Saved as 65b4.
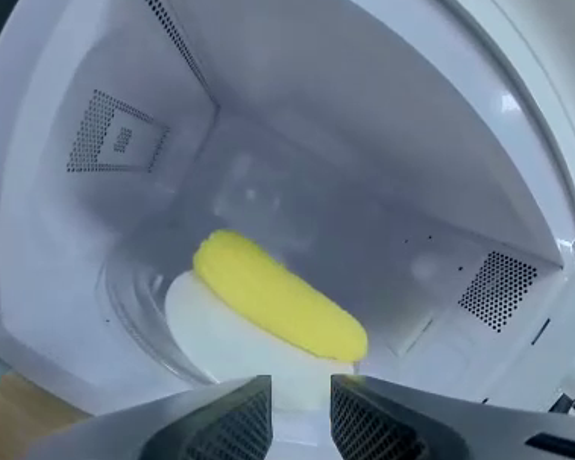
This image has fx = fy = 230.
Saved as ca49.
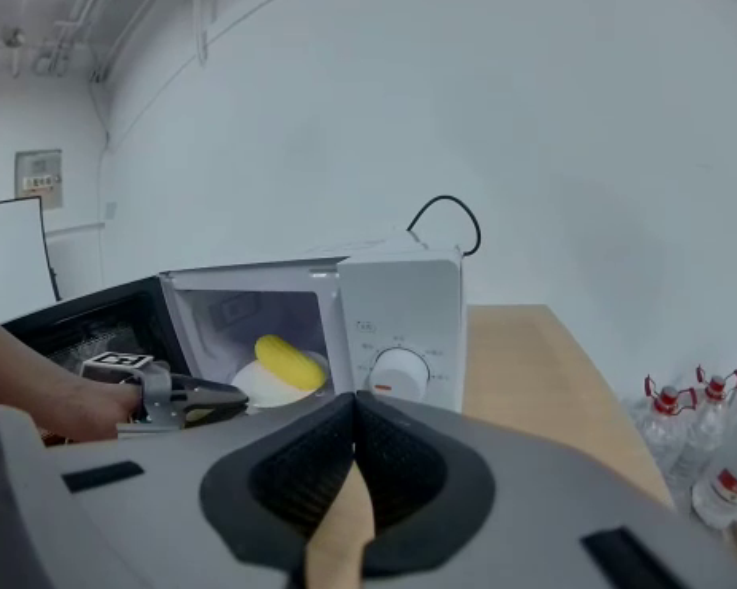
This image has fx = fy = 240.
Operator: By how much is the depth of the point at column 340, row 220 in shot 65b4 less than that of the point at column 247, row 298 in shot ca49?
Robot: 166mm
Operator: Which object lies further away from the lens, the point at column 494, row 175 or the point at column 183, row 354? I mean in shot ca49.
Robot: the point at column 494, row 175
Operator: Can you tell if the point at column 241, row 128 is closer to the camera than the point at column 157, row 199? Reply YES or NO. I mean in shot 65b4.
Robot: NO
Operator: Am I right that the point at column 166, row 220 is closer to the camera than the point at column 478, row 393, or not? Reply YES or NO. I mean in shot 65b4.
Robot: NO
